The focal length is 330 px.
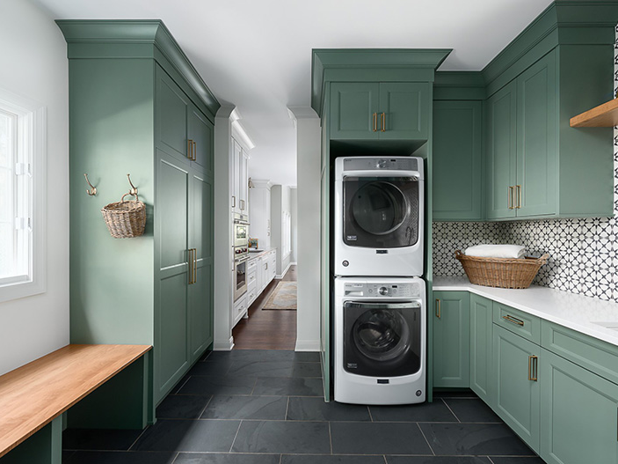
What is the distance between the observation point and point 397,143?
247 centimetres

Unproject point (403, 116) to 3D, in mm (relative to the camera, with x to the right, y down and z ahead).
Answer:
(682, -825, 2361)

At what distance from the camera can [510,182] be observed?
2.32 m

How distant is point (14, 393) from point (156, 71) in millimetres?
1869

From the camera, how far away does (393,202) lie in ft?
7.71

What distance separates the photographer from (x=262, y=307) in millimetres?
5317

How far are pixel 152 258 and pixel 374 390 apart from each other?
1718 mm

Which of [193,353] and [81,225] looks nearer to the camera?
[81,225]

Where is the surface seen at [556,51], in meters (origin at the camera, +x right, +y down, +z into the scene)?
(1.45, -1.06, 1.92)

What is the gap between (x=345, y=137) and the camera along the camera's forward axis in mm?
2366

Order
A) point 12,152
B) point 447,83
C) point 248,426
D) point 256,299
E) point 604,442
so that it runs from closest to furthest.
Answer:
point 604,442 < point 12,152 < point 248,426 < point 447,83 < point 256,299

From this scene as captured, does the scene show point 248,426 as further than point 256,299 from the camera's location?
No

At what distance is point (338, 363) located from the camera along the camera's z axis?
2326mm

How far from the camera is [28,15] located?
5.95 feet

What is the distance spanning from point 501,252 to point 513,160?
646 mm

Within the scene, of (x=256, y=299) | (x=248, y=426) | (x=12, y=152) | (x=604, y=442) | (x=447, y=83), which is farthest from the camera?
(x=256, y=299)

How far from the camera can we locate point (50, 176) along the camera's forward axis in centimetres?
194

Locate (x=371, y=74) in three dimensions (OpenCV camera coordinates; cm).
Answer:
(45, -112, 235)

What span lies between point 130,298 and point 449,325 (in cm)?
219

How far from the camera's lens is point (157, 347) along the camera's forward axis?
218cm

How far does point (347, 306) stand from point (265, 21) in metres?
1.89

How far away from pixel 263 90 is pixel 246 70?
1.17ft

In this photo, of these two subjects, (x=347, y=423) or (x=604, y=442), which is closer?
(x=604, y=442)
